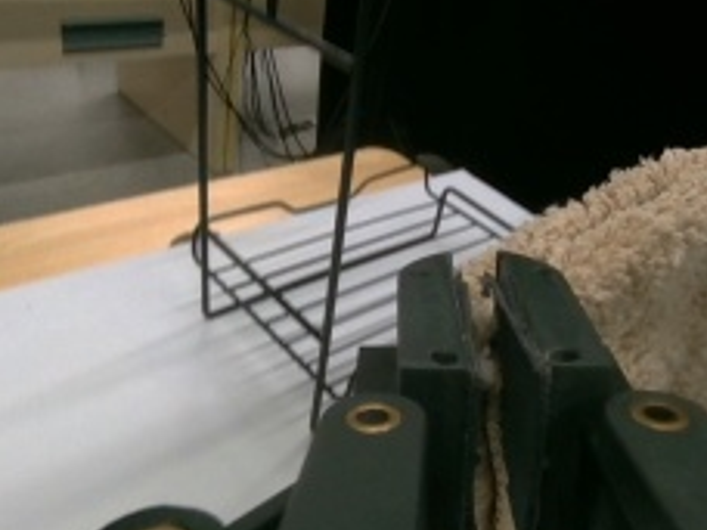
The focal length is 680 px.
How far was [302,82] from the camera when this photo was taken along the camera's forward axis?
189.2 centimetres

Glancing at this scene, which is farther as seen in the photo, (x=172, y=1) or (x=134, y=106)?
(x=134, y=106)

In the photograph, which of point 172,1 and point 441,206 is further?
point 172,1

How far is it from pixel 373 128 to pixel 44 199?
75.5 cm

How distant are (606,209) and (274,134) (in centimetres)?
184.3

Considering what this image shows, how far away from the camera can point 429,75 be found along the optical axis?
59.50 inches

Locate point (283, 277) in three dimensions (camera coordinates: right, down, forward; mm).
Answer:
(-45, 8, 447)

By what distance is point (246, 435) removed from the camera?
336 millimetres

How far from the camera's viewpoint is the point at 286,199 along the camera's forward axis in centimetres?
56.2

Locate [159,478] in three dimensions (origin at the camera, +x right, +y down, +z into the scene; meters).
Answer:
(-0.087, 0.097, 0.309)

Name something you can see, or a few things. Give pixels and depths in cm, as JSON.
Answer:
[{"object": "towel", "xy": [693, 286], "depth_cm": 14.9}]

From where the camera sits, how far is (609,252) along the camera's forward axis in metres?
0.136

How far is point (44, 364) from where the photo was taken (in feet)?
1.167

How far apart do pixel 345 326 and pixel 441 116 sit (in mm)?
1256

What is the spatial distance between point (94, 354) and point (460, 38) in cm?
130.5

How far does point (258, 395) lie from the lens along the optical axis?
0.359 m

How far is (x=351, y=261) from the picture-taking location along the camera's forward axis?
466mm

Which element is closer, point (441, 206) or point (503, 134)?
point (441, 206)
